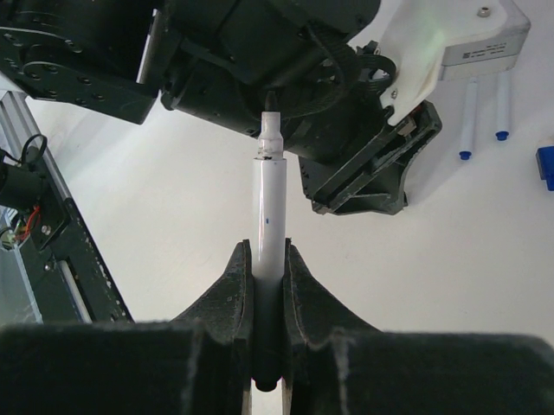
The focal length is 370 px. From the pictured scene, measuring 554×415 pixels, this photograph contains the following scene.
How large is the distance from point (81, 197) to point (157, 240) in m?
0.176

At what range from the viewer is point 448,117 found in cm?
33.8

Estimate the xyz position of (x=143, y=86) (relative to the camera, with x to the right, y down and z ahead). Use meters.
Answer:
(-0.061, -0.055, 0.169)

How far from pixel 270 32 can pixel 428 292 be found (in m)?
0.245

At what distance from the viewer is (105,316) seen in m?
0.453

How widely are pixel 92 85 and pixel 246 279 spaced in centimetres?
12.1

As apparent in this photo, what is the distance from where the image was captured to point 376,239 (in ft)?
1.101

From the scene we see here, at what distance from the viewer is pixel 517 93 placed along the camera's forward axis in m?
0.317

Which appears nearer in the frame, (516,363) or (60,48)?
(516,363)

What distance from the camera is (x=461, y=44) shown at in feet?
0.571

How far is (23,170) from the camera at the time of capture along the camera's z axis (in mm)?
550

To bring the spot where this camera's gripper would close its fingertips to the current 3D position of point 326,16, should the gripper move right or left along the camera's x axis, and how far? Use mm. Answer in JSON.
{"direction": "right", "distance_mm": 21}

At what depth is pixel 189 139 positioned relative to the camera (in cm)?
47.6

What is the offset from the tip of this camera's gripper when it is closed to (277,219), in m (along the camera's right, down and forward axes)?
(0.003, -0.014, -0.048)

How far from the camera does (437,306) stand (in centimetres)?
29.9

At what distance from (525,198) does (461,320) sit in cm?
10.8

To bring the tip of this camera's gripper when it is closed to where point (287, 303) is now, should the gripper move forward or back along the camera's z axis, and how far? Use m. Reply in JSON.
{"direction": "back", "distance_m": 0.063}

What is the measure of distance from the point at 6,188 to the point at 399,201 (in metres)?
0.529

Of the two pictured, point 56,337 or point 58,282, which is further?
point 58,282

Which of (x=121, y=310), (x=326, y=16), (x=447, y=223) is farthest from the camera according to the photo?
(x=121, y=310)

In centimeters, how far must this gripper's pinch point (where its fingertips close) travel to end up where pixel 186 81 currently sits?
9.5

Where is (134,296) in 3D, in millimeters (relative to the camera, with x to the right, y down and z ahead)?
(-170, 107, 442)

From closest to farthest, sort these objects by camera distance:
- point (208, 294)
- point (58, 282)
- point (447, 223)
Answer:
point (208, 294), point (447, 223), point (58, 282)

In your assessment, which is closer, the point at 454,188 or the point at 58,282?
the point at 454,188

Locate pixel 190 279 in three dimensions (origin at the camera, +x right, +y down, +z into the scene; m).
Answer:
(-0.097, 0.080, 0.414)

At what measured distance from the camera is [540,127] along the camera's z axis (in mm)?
302

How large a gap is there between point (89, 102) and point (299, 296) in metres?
0.148
